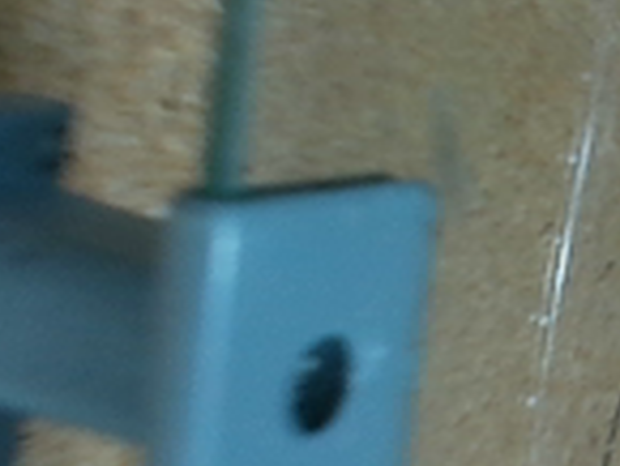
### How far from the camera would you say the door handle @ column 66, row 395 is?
4 inches

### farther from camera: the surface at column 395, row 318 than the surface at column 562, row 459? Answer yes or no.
no

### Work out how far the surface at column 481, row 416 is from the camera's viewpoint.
8 inches

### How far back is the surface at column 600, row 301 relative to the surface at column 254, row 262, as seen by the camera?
6 inches

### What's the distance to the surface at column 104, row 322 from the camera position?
4 inches

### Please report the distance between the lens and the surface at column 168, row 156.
6 inches

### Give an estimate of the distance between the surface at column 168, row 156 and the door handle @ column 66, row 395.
3 inches

